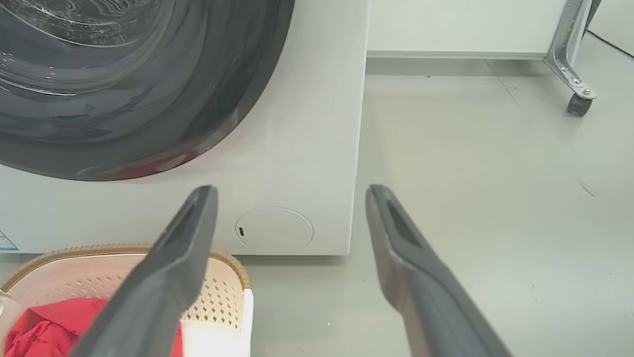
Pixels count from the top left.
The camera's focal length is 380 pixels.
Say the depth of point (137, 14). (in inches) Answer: 14.9 inches
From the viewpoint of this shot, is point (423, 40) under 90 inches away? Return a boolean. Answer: true
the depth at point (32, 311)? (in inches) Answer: 15.8 inches
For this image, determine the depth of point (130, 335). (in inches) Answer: 2.5 inches
